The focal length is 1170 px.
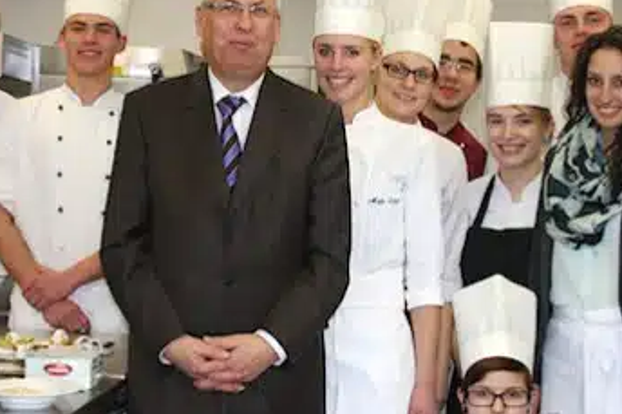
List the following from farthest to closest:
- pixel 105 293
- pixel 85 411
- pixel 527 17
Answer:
1. pixel 527 17
2. pixel 105 293
3. pixel 85 411

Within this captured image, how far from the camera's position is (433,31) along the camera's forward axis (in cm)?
269

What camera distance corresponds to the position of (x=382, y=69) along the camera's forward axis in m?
2.62

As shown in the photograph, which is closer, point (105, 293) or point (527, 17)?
point (105, 293)

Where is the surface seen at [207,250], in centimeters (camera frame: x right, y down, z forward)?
(-18, 7, 199)

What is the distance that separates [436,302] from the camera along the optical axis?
91.0 inches

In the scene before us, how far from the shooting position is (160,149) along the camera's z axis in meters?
2.05

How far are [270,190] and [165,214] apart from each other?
0.61 ft

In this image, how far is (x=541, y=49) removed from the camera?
252cm

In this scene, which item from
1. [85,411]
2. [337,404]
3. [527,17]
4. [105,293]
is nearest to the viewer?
[85,411]

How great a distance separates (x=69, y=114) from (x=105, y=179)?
191 mm

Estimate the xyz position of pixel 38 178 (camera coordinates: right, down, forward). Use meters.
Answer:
(-0.69, -0.07, 3.01)

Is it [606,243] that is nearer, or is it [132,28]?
[606,243]

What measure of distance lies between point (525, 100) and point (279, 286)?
774mm

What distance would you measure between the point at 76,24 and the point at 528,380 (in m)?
1.54

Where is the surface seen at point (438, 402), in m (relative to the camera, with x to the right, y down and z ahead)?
(0.26, 0.40, 2.39)

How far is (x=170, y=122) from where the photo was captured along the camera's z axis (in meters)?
2.07

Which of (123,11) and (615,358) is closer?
(615,358)

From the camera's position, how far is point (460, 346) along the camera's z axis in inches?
89.8

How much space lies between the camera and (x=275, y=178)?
202 centimetres

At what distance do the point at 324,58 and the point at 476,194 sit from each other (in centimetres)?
46

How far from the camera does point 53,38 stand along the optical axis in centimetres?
660

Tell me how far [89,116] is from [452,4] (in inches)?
42.3
